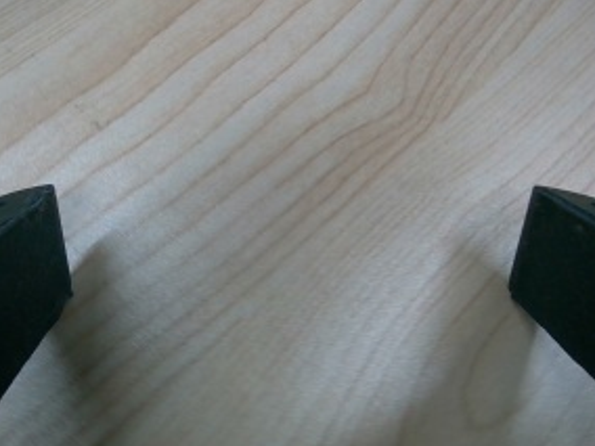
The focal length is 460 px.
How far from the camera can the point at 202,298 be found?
9.4 cm

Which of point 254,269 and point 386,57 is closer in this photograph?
point 254,269

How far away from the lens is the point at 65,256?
8.6 centimetres

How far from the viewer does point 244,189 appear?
4.10 inches

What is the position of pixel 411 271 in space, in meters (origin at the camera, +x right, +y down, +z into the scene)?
(0.024, 0.010, 0.101)

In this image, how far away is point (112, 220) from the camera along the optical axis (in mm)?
98

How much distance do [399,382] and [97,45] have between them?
0.110m

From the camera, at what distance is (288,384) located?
9.0 centimetres

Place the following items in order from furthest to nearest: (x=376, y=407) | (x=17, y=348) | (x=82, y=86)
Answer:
1. (x=82, y=86)
2. (x=376, y=407)
3. (x=17, y=348)

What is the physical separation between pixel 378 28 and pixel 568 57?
5.1 centimetres

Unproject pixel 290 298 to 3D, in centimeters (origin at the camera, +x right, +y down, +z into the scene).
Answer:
(-0.2, 1.6, 9.6)

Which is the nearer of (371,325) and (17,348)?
(17,348)

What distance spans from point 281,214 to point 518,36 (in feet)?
0.276

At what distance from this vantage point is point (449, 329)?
0.097 metres

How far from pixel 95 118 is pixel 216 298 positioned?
54 millimetres

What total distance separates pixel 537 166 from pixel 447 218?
2.8 centimetres

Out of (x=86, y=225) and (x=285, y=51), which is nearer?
(x=86, y=225)

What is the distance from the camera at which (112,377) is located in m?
0.087

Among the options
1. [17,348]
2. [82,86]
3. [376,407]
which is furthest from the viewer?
[82,86]

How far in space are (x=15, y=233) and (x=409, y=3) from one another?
0.382 ft

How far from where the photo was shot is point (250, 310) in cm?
9.4

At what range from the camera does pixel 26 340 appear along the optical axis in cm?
6.9

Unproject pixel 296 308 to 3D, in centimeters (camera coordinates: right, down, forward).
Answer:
(0.0, 1.8, 9.6)
